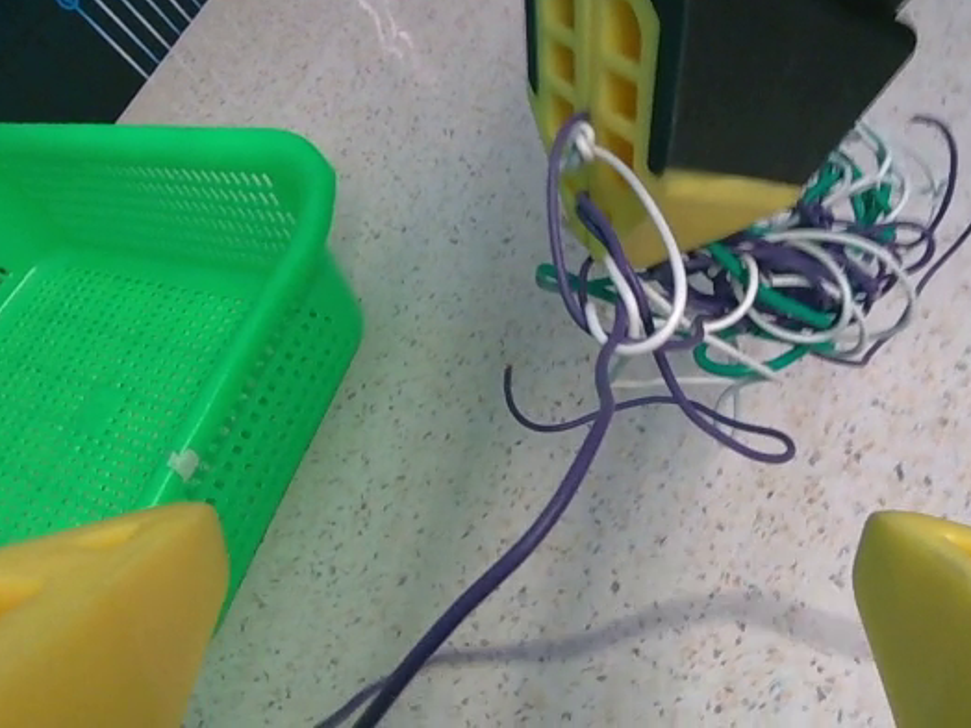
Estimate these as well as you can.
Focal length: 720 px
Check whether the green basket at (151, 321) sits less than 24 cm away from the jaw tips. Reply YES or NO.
NO.
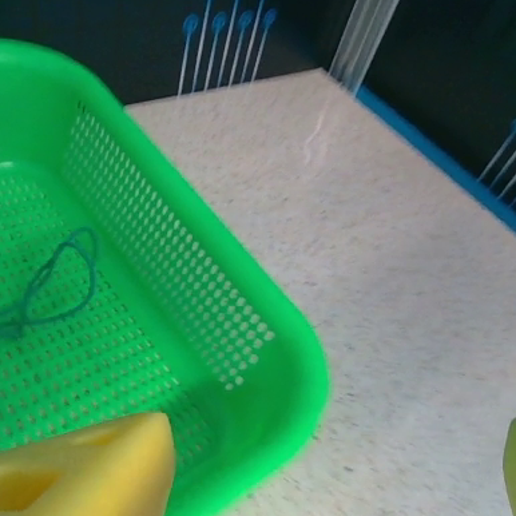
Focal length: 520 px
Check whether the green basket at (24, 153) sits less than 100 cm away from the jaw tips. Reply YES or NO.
YES.
